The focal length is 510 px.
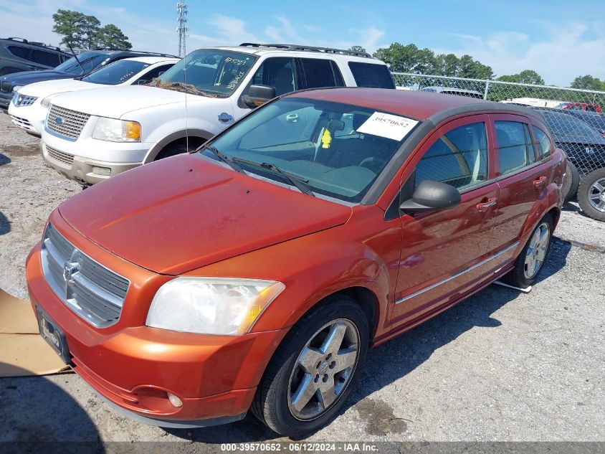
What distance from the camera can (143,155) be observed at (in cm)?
540

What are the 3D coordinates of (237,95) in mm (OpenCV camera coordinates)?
(-806, -1638, 6340)

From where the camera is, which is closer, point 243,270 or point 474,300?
point 243,270

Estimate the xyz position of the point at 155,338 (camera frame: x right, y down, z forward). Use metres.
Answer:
(-0.64, 0.48, 2.21)

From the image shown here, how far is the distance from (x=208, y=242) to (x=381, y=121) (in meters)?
1.60

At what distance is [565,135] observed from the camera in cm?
896

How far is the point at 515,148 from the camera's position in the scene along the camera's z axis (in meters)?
4.32

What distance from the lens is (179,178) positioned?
10.5ft

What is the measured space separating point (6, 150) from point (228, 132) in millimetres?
6621

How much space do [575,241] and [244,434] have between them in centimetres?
581

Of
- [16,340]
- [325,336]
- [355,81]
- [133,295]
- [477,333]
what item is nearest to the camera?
[133,295]

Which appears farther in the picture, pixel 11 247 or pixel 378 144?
pixel 11 247

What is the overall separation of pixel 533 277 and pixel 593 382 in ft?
5.32

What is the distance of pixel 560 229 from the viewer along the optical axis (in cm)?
741

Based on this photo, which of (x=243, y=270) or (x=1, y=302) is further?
(x=1, y=302)

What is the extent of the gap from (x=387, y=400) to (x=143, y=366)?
1651 millimetres

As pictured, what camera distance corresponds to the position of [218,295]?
2276mm

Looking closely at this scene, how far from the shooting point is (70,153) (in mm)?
5506

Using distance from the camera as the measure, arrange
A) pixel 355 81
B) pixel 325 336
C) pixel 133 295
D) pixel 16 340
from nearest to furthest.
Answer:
pixel 133 295 → pixel 325 336 → pixel 16 340 → pixel 355 81

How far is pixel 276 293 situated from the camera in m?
2.33

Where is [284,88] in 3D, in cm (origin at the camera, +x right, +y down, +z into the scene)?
(-24, -186, 688)

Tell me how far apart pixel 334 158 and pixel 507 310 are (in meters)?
2.42

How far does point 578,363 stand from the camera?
12.8 feet
